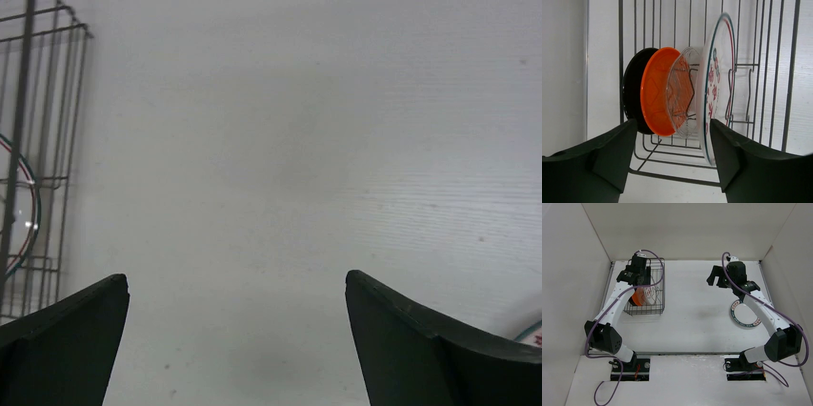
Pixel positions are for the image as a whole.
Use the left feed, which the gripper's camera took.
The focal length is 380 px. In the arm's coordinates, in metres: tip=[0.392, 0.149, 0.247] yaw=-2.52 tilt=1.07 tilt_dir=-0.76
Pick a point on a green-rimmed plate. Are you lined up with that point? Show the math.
Green-rimmed plate: pixel (538, 332)
Spot straight below the gripper: (322, 286)
Gap right in the image ≈ 0.164 m
Gap up in the image ≈ -0.037 m
Image right, in the arm's axes = (cos(yaw), sin(yaw)) = (cos(-2.52), sin(-2.52)) = (-0.813, -0.582)
Image up, in the arm's axes = (-sin(yaw), cos(yaw)) = (0.582, -0.813)
Move = gap right * image right + gap up * image up = 0.164 * (-0.813, -0.582) + (-0.037) * (0.582, -0.813) = (-0.155, -0.065) m
New position = tip + move = (0.392, 0.149) + (-0.155, -0.065) = (0.237, 0.084) m
Length of the move = sqrt((-0.155)^2 + (-0.065)^2) = 0.168 m
Lined up (within 0.02 m)? 0.168 >= 0.02, so no
